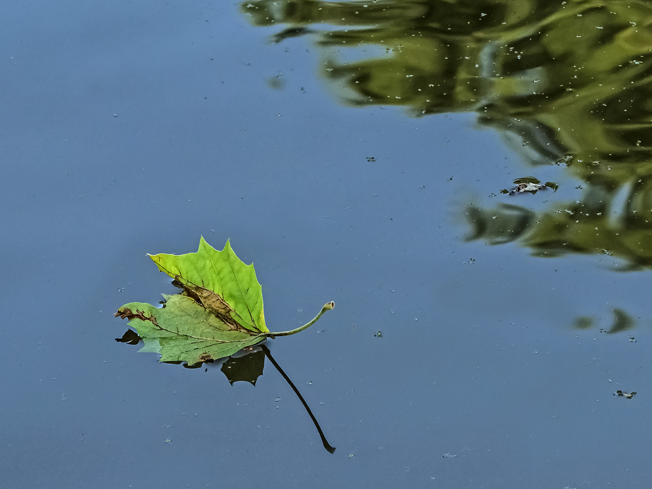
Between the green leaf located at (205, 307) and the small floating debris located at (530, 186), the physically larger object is the green leaf.
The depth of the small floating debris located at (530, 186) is 841 millimeters.
